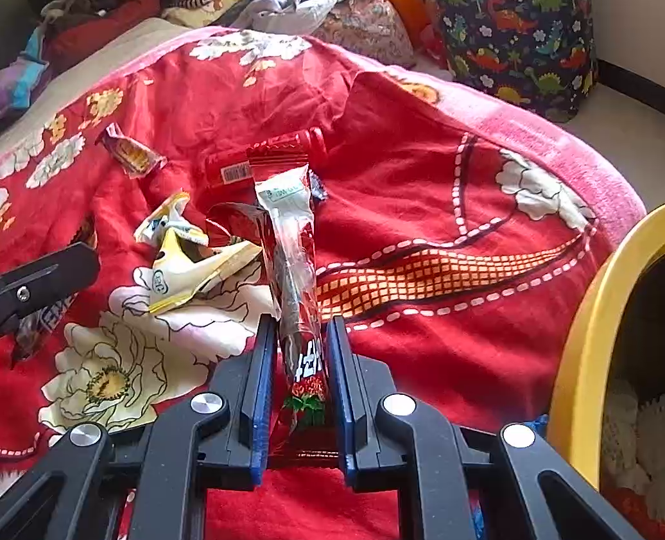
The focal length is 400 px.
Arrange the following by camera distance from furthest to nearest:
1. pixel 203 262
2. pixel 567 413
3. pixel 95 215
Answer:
1. pixel 95 215
2. pixel 203 262
3. pixel 567 413

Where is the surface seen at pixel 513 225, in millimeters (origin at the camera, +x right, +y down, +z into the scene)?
(111, -25, 223)

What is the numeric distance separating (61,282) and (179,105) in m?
0.34

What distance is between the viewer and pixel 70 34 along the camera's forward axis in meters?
1.03

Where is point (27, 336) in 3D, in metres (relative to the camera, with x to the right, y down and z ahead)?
(-0.123, 0.031, 0.125)

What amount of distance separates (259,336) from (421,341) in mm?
105

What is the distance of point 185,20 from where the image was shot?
4.171ft

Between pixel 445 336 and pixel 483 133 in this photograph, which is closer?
pixel 445 336

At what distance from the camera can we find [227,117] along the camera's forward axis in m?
0.35

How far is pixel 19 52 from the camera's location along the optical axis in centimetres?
104.7

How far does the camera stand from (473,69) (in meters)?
1.05

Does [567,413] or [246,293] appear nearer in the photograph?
[567,413]

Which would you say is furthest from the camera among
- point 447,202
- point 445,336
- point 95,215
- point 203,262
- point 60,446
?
point 95,215

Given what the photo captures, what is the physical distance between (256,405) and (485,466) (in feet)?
0.17

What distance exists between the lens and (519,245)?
212 millimetres

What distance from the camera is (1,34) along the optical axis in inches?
45.47

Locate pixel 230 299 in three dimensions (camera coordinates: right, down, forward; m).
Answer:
(-0.061, 0.018, 0.230)

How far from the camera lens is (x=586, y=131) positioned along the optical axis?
963mm

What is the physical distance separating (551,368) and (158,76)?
62.9cm

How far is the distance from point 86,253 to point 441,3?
47.76 inches

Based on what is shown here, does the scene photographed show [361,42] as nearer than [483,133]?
No

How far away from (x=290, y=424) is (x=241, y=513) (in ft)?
0.29

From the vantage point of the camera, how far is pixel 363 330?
0.20 metres
